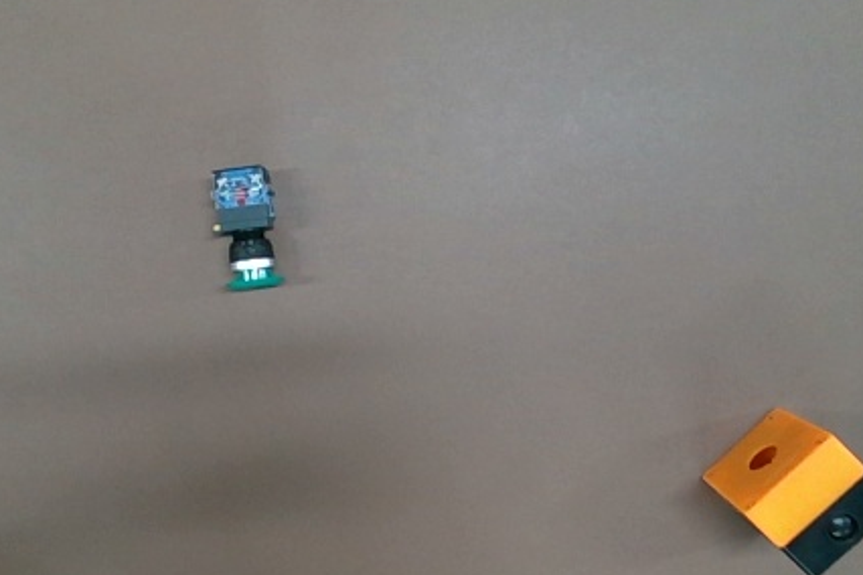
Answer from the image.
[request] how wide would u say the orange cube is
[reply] 3.8 in
